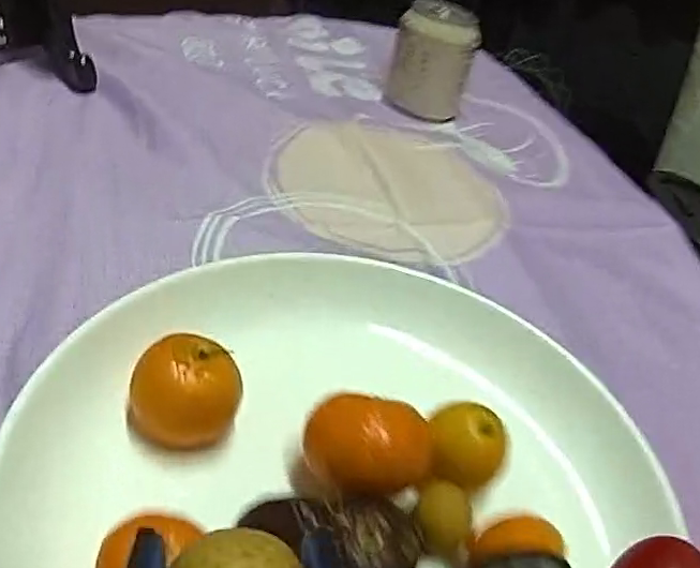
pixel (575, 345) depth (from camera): 34.5 cm
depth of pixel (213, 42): 55.8 cm
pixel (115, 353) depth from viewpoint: 23.1 cm
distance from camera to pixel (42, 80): 45.0 cm
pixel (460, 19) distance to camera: 49.7 cm
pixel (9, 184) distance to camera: 33.7 cm
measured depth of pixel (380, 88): 55.8 cm
